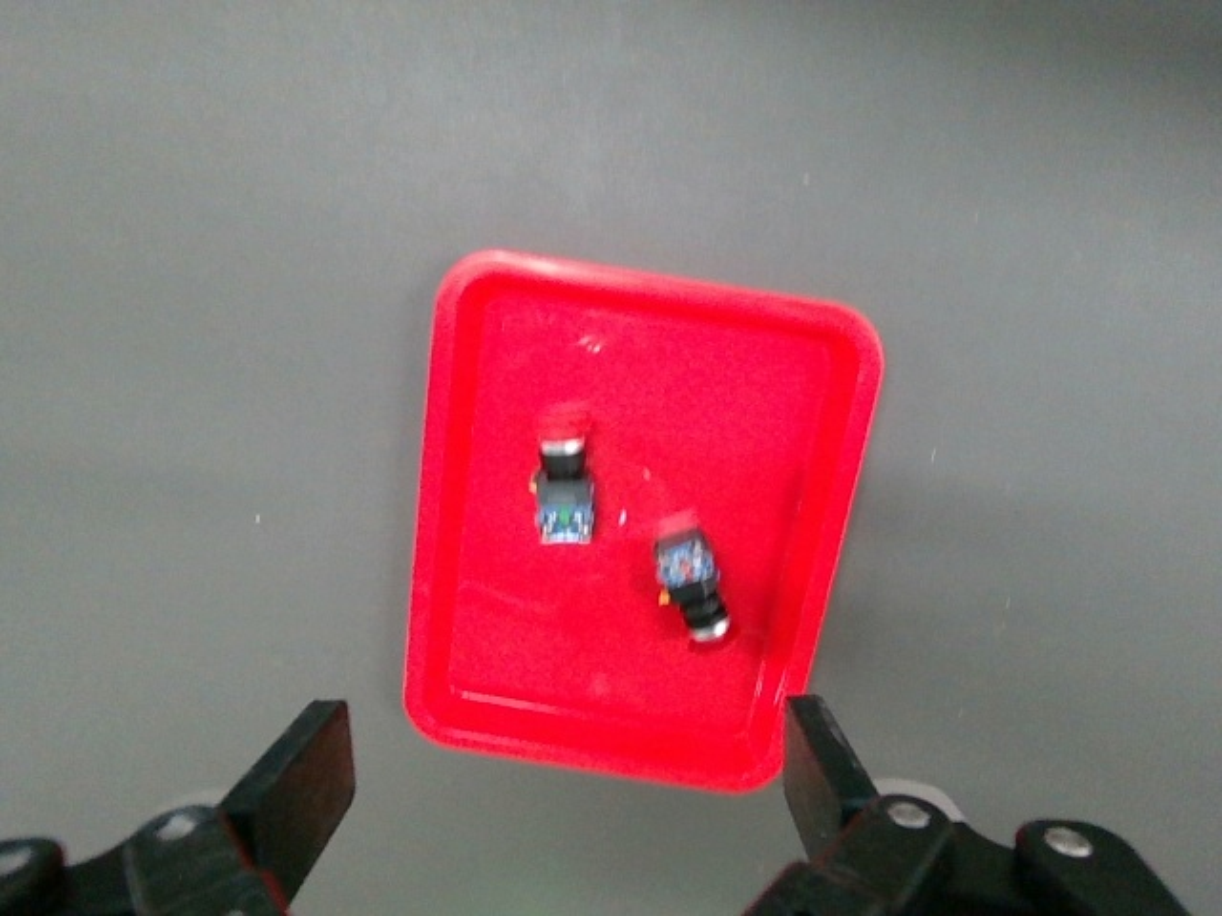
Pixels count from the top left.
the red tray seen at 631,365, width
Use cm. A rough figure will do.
~27 centimetres

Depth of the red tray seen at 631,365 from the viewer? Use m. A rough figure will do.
~0.46 metres

